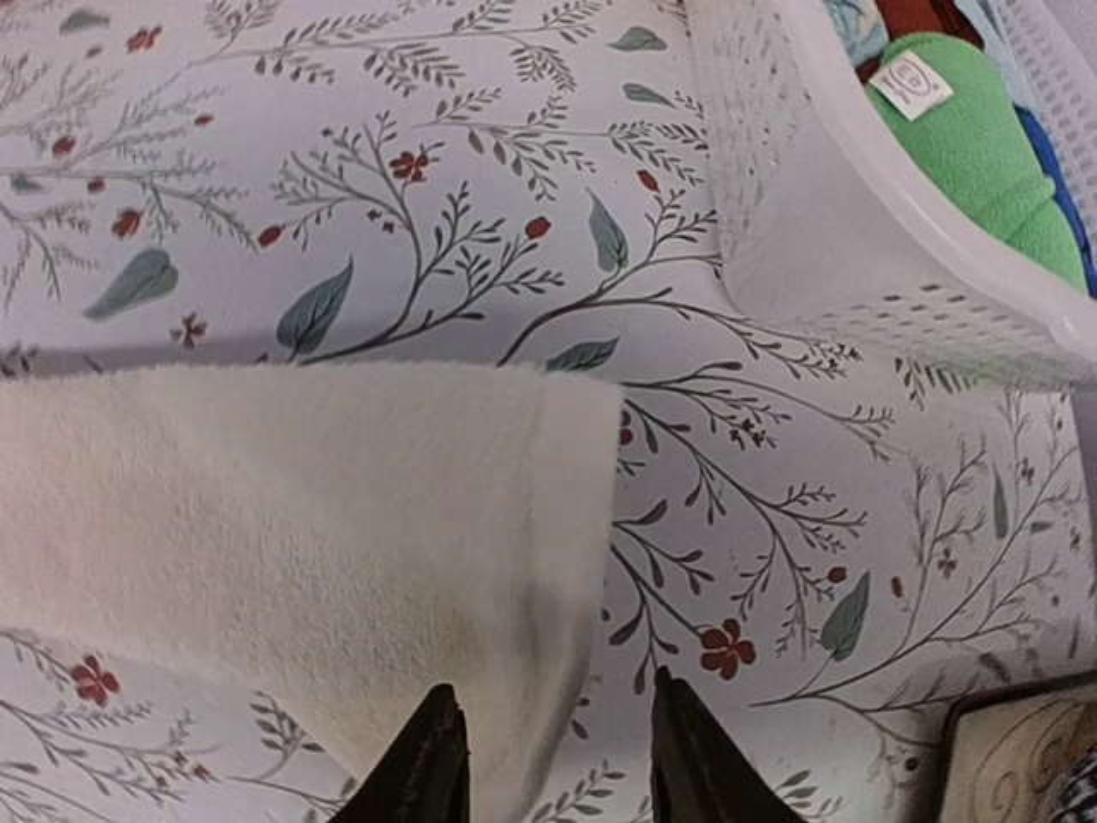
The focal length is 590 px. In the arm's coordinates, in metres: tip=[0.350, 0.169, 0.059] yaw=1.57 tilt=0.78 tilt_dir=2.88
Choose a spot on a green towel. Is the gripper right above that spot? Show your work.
Green towel: at (969, 144)
Spot straight below the gripper: (515, 675)
Offset right in the image ≈ 0.161 m
Offset up in the image ≈ 0.164 m
Image right, in the arm's axes = (cos(yaw), sin(yaw)) = (cos(1.57), sin(1.57)) = (0.001, 1.000)
Image up, in the arm's axes = (-sin(yaw), cos(yaw)) = (-1.000, 0.001)
Move = offset right × image right + offset up × image up = 0.161 × (0.001, 1.000) + 0.164 × (-1.000, 0.001) = (-0.164, 0.161) m
Target = tip + move = (0.350, 0.169) + (-0.164, 0.161) = (0.186, 0.330) m
Distance to move = √((-0.164)² + 0.161²) = 0.230 m
Lined up (within 0.02 m)? 0.230 ≥ 0.02, so no
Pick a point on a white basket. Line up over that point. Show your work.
White basket: at (844, 247)
Spot straight below the gripper: (515, 675)
Offset right in the image ≈ 0.066 m
Offset up in the image ≈ 0.092 m
Image right, in the arm's axes = (cos(yaw), sin(yaw)) = (cos(1.57), sin(1.57)) = (0.001, 1.000)
Image up, in the arm's axes = (-sin(yaw), cos(yaw)) = (-1.000, 0.001)
Move = offset right × image right + offset up × image up = 0.066 × (0.001, 1.000) + 0.092 × (-1.000, 0.001) = (-0.092, 0.066) m
Target = tip + move = (0.350, 0.169) + (-0.092, 0.066) = (0.258, 0.235) m
Distance to move = √((-0.092)² + 0.066²) = 0.113 m
Lined up to begin with (within 0.02 m)? 0.113 ≥ 0.02, so no
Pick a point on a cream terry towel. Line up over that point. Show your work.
Cream terry towel: at (333, 539)
Spot straight below the gripper: (515, 675)
Offset right in the image ≈ -0.044 m
Offset up in the image ≈ 0.032 m
Image right, in the arm's axes = (cos(yaw), sin(yaw)) = (cos(1.57), sin(1.57)) = (0.001, 1.000)
Image up, in the arm's axes = (-sin(yaw), cos(yaw)) = (-1.000, 0.001)
Move = offset right × image right + offset up × image up = -0.044 × (0.001, 1.000) + 0.032 × (-1.000, 0.001) = (-0.032, -0.044) m
Target = tip + move = (0.350, 0.169) + (-0.032, -0.044) = (0.318, 0.125) m
Distance to move = √((-0.032)² + (-0.044)²) = 0.054 m
Lined up to begin with (within 0.02 m)? 0.054 ≥ 0.02, so no
